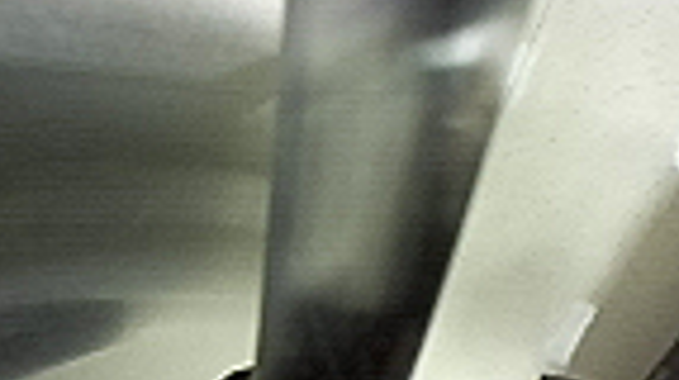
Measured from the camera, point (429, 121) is 0.06 meters away.
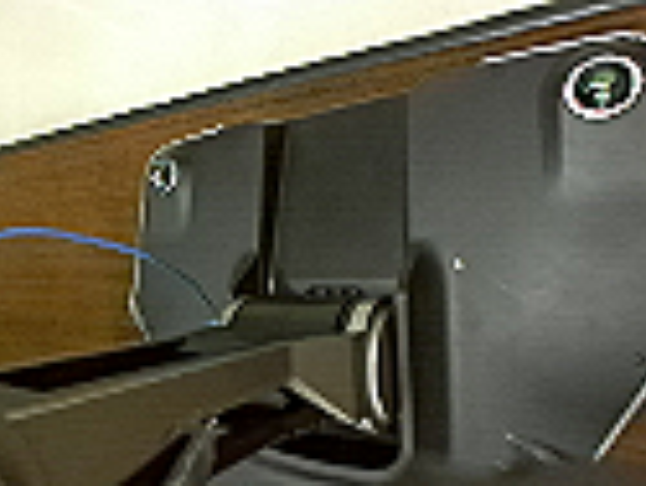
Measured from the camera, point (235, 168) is 0.62 meters away.
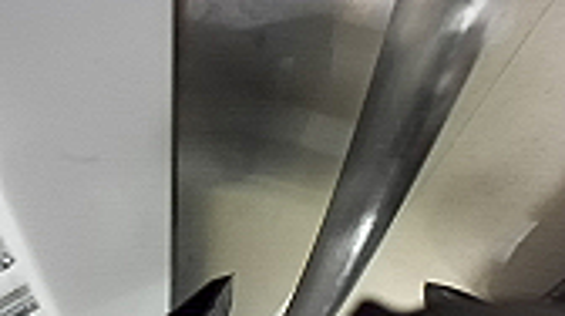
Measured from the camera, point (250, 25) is 0.09 meters away.
